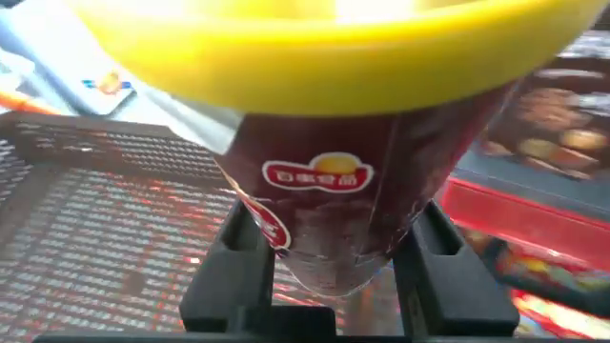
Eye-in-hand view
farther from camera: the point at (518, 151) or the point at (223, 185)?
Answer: the point at (223, 185)
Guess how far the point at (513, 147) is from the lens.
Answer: 25.0 cm
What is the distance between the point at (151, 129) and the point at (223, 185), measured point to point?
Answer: 12.0 cm
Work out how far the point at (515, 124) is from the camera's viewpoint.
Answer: 23.4 cm
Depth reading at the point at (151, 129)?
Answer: 41.2 cm
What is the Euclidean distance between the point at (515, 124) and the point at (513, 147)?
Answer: 2.5 cm
